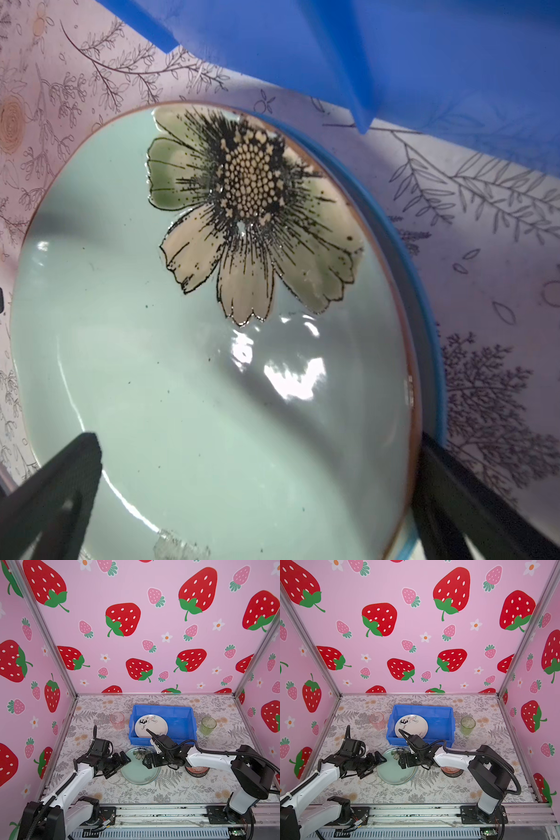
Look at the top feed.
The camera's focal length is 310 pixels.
How far forward is the mint-green flower plate at (221, 362), measured from the fingertips along where the gripper points in inches? Reply in plain English.
Answer:
Along the tool axis, the mint-green flower plate at (221, 362) sits beyond the tool tip by 1.7 inches.
Give the lateral move that would center the gripper on the mint-green flower plate at (221, 362). Measure in inches. Reply in plain English.
Answer:
The TCP must translate sideways to align with the mint-green flower plate at (221, 362), by 0.5 inches to the left.
